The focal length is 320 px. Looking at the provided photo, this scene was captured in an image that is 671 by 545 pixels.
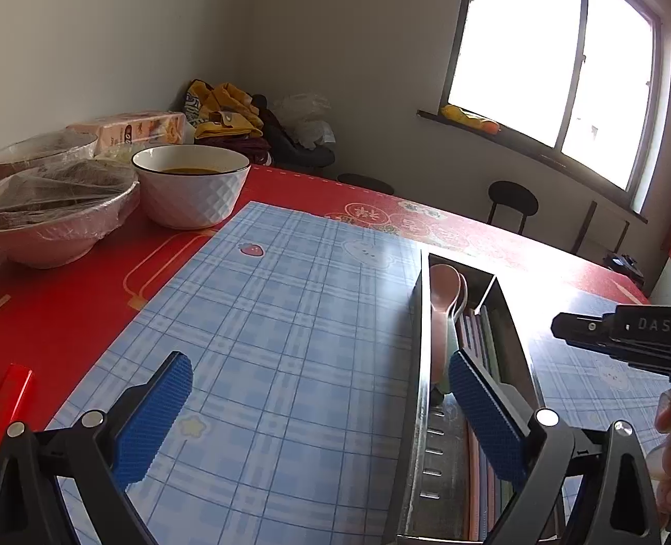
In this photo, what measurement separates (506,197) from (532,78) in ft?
2.120

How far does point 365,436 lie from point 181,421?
0.108m

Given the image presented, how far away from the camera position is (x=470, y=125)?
1128 mm

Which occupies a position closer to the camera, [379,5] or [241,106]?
[241,106]

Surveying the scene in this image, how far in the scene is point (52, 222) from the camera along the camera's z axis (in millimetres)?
168

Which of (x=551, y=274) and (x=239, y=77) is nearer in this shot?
(x=551, y=274)

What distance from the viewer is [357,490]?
14.2 centimetres

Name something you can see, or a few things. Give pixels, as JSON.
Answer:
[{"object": "steel utensil box", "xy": [430, 413]}]

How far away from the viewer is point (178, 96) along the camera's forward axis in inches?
29.82

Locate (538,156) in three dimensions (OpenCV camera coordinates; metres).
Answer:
(0.932, -0.513, 1.165)

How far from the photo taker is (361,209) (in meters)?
0.514

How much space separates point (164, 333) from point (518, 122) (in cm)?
161.9

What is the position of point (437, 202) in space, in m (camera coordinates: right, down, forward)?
(0.444, -0.298, 1.314)

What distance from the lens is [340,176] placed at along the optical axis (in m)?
1.206

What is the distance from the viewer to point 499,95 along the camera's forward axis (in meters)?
1.171

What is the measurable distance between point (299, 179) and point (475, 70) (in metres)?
1.157

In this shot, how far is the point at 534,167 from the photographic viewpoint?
46.95 inches
